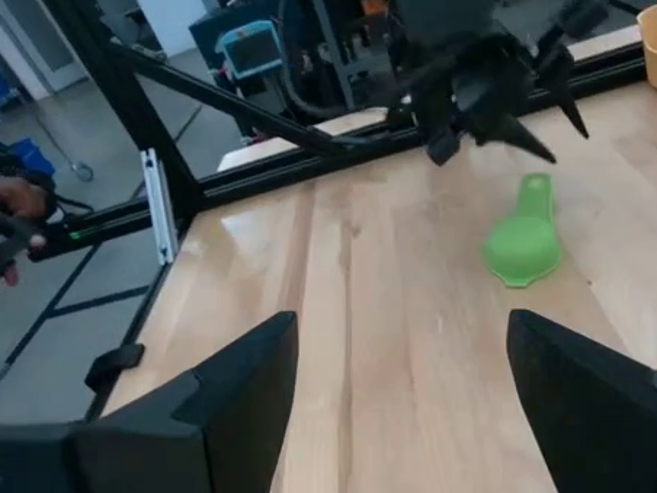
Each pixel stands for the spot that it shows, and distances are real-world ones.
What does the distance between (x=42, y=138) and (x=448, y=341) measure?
15.189 feet

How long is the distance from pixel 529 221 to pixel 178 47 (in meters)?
5.102

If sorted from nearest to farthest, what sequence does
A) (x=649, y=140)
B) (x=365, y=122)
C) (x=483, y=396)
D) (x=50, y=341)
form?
(x=483, y=396) < (x=649, y=140) < (x=365, y=122) < (x=50, y=341)

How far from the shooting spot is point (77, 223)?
74.2 cm

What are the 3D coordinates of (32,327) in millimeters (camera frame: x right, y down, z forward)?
(-1453, 401, 2380)

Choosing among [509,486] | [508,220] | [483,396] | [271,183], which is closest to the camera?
[509,486]

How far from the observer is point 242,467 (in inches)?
2.78

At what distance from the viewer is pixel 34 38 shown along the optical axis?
4765 millimetres

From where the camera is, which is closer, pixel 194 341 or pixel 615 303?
pixel 615 303

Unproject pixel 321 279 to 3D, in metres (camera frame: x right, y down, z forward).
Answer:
(-0.006, 0.032, 0.455)

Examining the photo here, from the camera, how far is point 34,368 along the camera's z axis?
209.1cm

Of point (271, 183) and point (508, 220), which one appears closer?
point (508, 220)

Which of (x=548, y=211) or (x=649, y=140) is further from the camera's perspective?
(x=649, y=140)

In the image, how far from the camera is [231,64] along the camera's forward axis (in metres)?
2.489

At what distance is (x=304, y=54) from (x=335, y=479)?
2.653 m

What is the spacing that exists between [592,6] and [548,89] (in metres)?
0.066

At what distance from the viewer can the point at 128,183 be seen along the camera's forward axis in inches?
126.64

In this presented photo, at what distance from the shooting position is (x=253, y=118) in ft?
1.937

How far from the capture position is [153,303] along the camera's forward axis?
1.742 ft

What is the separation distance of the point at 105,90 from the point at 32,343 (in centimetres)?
212.3

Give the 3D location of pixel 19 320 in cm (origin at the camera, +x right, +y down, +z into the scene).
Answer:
(-158.6, 38.2, 249.1)

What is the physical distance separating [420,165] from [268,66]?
2.145 metres

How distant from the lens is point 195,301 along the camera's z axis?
50.4 cm
